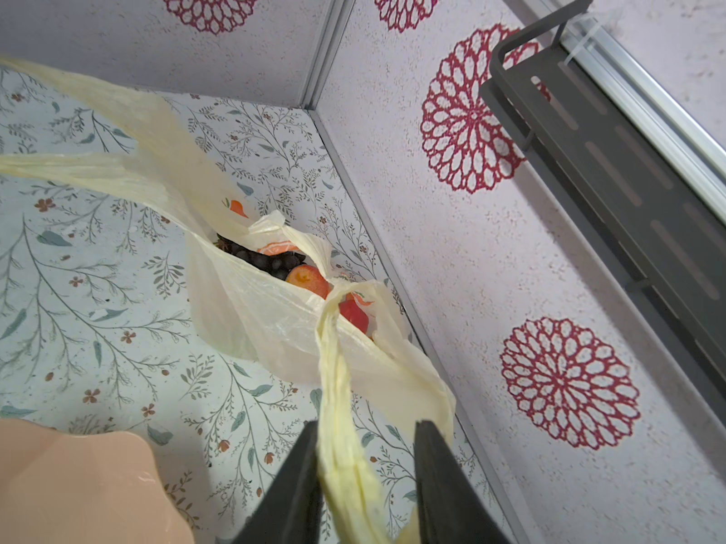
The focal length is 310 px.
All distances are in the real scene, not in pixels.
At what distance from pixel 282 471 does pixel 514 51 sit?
0.459m

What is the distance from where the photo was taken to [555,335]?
41.7 cm

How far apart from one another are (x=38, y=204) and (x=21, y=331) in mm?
157

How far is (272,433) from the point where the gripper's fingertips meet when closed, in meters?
0.341

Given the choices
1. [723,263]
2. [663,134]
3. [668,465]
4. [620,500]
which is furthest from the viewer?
[620,500]

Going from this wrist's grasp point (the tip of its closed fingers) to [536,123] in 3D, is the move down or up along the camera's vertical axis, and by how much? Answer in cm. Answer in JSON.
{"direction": "up", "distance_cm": 18.6}

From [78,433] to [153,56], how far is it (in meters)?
0.592

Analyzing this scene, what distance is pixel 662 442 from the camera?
34.4 cm

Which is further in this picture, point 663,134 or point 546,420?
point 546,420

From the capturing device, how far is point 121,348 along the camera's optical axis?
0.360 metres

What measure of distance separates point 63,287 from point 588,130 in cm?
59.5

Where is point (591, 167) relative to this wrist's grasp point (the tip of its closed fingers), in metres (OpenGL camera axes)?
(0.217, 0.143, -0.189)

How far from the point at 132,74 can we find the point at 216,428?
0.618m

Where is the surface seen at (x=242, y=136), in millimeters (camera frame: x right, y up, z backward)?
(-235, 248, -597)

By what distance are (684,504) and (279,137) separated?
801 millimetres

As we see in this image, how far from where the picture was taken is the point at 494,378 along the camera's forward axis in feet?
1.662

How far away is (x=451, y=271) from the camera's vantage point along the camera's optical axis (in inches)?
21.14

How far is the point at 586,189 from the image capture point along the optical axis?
10.75 inches

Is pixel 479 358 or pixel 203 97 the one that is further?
pixel 203 97

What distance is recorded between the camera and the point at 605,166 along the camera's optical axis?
283mm

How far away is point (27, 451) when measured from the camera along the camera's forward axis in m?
0.267

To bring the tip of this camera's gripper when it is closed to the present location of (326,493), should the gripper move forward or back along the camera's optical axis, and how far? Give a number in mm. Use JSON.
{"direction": "back", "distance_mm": 19}

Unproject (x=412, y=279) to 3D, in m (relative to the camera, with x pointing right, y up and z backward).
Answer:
(0.101, -0.013, -0.613)

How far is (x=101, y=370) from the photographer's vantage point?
13.52 inches

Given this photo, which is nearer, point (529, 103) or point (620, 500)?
point (529, 103)

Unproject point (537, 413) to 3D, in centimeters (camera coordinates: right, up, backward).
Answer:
(26.4, -19.9, -45.8)

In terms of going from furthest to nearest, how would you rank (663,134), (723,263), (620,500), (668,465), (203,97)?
(203,97) → (620,500) → (668,465) → (663,134) → (723,263)
